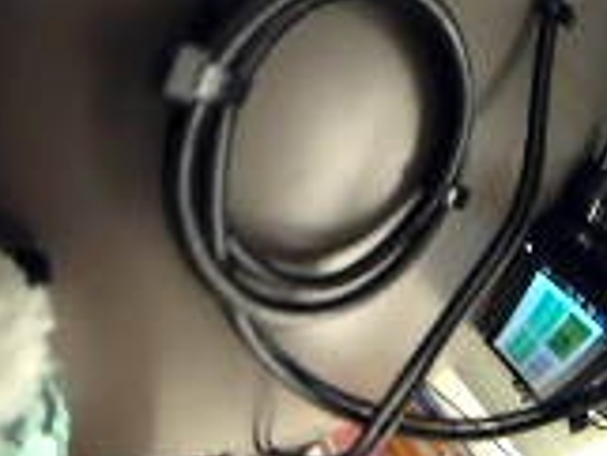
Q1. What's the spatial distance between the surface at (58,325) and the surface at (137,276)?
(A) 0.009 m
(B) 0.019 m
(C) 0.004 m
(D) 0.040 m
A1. D

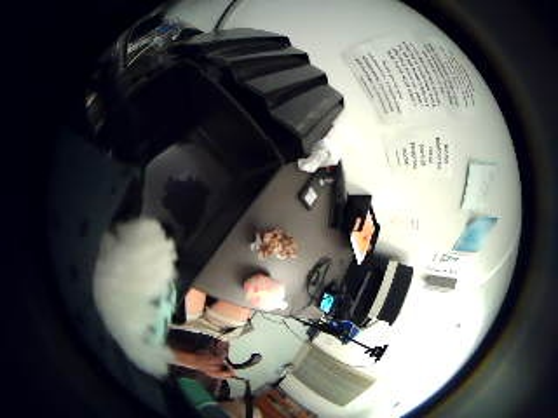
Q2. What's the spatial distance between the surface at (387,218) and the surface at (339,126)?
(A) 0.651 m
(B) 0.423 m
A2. A

